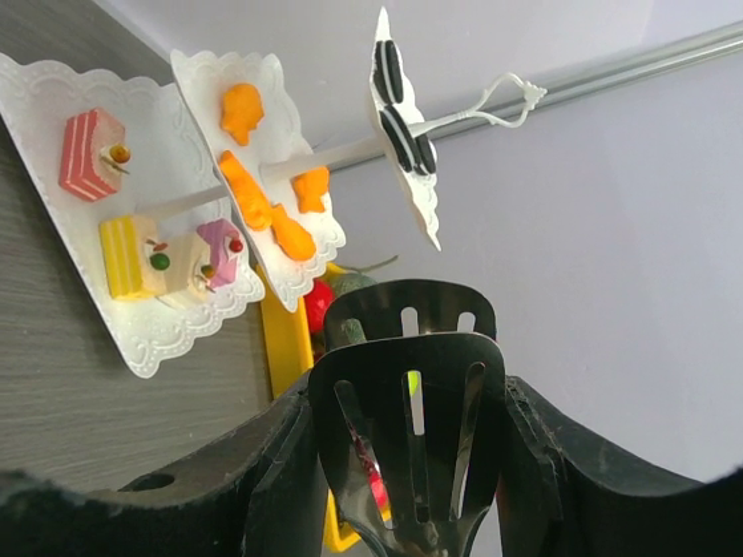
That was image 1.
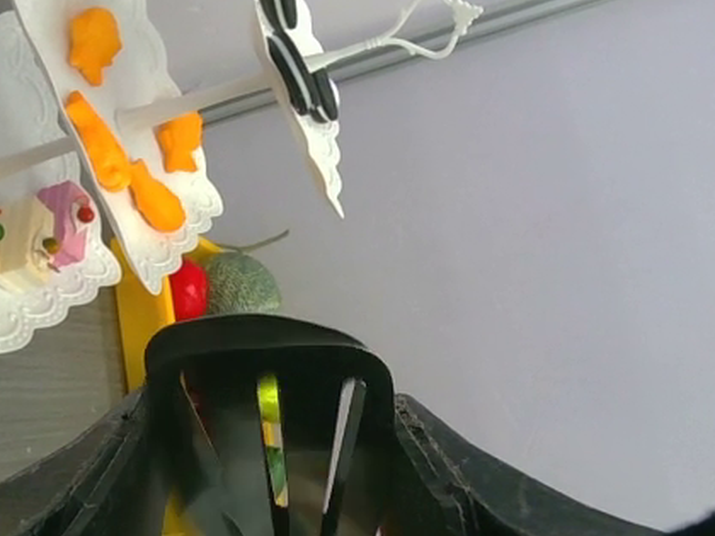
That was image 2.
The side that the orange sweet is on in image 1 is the left.
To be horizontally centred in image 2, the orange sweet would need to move right.
